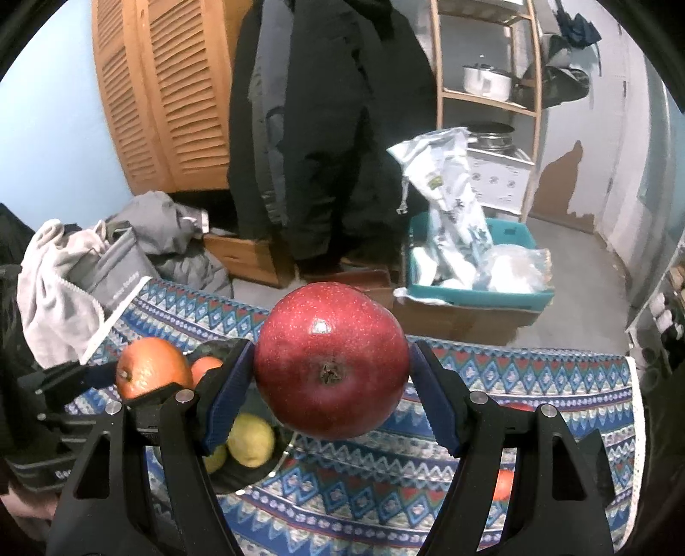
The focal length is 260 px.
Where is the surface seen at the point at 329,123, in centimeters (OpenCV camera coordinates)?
(-0.3, -30.2, 45.8)

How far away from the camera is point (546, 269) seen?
1.332 ft

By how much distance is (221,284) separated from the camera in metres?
0.985

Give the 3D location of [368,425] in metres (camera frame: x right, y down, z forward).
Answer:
(0.016, 0.063, 0.098)

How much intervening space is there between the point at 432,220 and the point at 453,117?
54.6cm

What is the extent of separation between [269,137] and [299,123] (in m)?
0.089

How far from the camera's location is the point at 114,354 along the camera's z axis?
0.397 meters

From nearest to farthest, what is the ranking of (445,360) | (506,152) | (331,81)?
1. (445,360)
2. (331,81)
3. (506,152)

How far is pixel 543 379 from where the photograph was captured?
28.9cm

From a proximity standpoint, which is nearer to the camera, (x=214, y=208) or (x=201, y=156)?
(x=201, y=156)

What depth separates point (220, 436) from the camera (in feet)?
0.227

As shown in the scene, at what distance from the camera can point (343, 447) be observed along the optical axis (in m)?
0.268

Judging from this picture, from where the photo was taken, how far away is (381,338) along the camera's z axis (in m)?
0.101

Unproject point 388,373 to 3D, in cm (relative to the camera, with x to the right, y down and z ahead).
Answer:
(2.3, 3.8, 9.8)

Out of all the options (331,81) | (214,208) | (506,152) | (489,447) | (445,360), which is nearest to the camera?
(489,447)

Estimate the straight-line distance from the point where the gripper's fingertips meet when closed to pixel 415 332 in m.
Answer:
0.516

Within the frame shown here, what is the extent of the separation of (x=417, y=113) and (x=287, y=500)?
769 millimetres

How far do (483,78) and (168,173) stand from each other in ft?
3.487

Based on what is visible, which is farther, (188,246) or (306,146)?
(188,246)

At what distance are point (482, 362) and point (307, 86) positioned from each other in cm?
57.9

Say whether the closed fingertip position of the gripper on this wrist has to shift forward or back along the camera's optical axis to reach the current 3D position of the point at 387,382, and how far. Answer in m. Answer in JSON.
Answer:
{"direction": "back", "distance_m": 0.032}

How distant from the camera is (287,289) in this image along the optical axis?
39.87 inches

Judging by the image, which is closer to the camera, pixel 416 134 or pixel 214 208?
pixel 416 134

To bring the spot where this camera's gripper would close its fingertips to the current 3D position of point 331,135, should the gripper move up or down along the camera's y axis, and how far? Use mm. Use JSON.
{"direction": "up", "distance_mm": 316}

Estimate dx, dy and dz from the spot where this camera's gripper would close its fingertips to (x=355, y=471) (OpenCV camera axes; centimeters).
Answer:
(2.8, 19.5, 12.0)

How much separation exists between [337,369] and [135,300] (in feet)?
2.036

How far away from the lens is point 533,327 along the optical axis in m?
0.754
